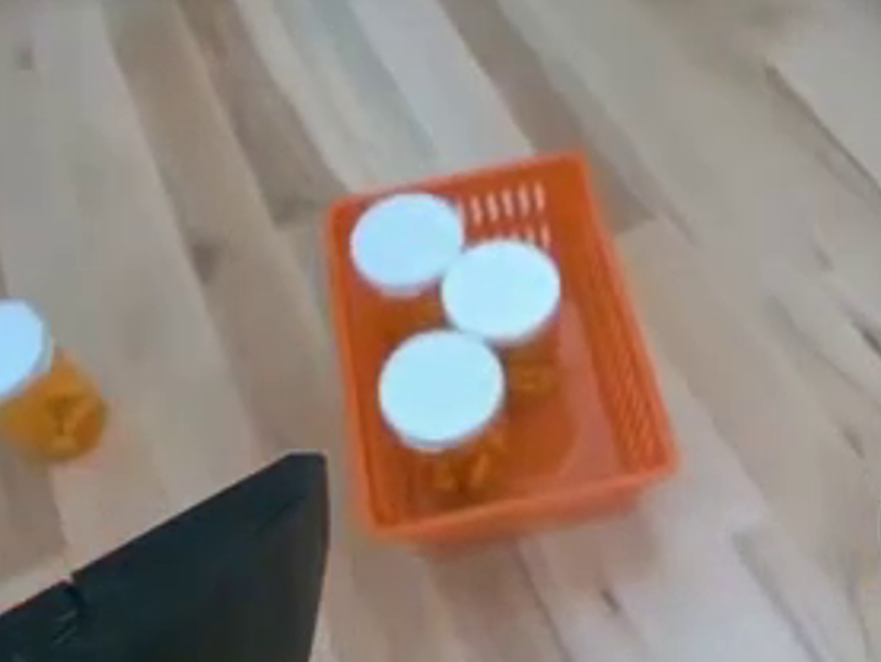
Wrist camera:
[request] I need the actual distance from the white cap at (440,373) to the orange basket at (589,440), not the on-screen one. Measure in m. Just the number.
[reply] 0.084
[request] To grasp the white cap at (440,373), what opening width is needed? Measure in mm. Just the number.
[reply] 45
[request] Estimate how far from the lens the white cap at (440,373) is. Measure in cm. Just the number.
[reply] 37.4
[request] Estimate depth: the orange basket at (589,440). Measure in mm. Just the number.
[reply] 427
